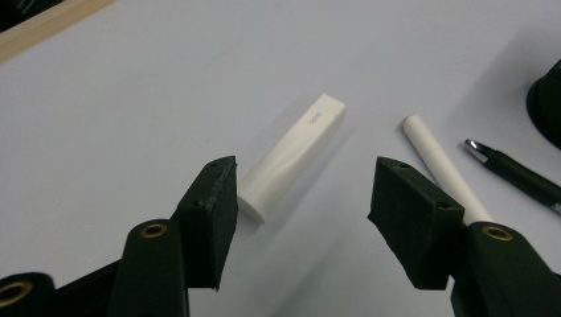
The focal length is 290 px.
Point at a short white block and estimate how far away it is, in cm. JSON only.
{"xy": [294, 155], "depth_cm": 16.5}
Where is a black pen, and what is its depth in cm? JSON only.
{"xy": [523, 178], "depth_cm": 16.1}
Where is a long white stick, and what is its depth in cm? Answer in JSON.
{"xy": [439, 169], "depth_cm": 16.8}
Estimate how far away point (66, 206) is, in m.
0.183
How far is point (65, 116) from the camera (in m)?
0.222
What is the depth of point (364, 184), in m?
0.175
